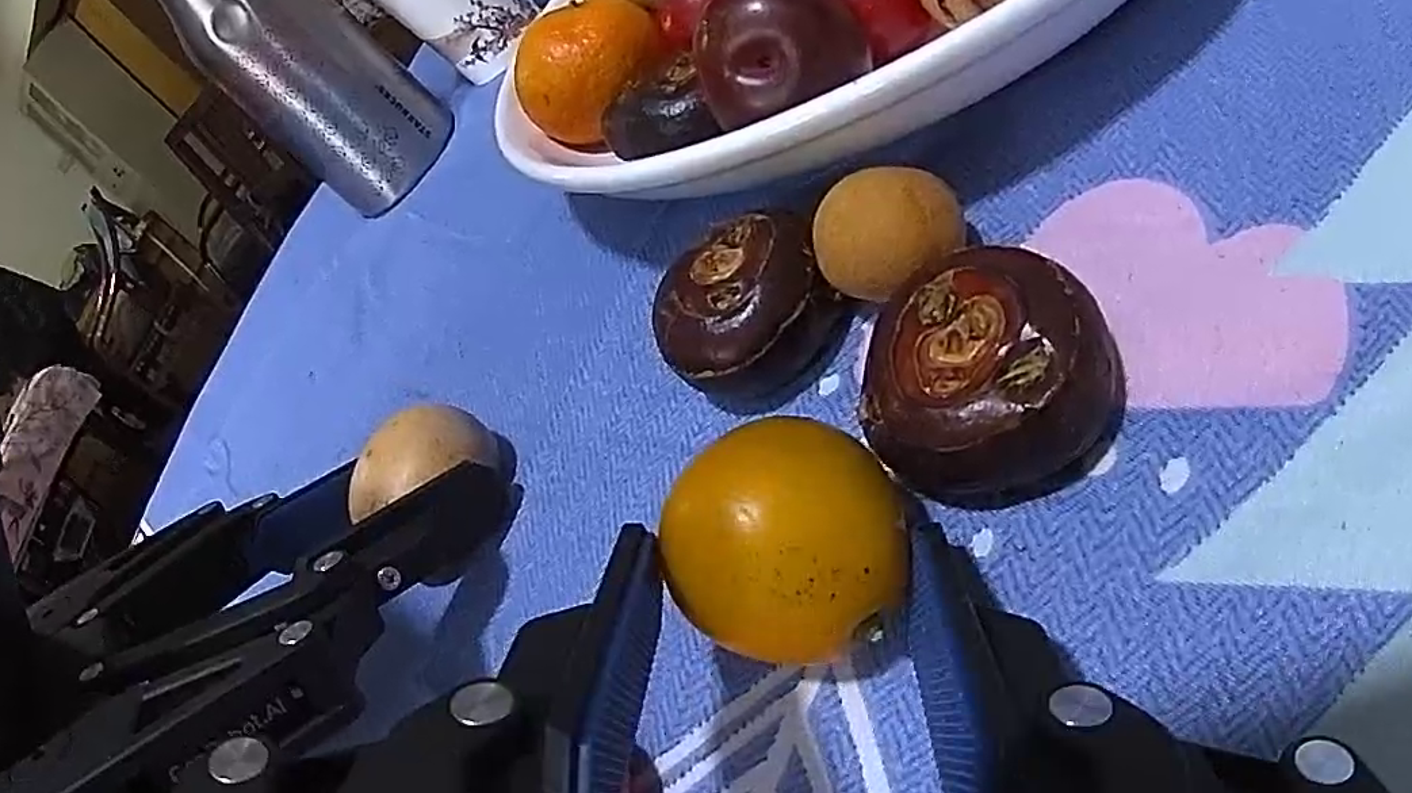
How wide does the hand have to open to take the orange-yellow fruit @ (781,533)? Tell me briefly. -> roughly 3.6 centimeters
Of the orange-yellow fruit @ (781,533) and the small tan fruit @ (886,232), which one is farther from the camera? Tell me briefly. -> The farther one is the small tan fruit.
